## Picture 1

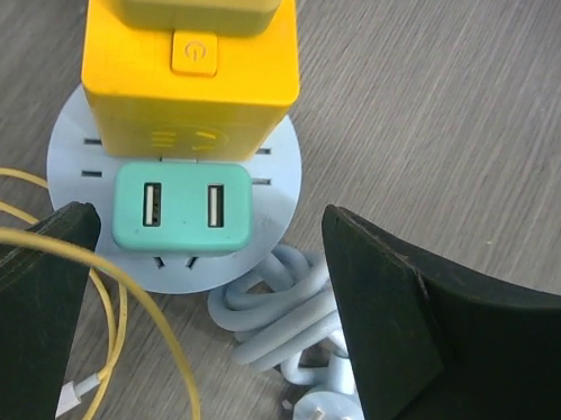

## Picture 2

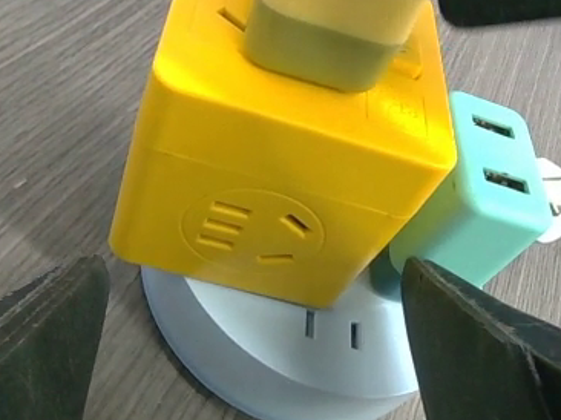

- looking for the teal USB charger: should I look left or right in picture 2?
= right
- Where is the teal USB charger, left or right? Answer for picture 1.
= left
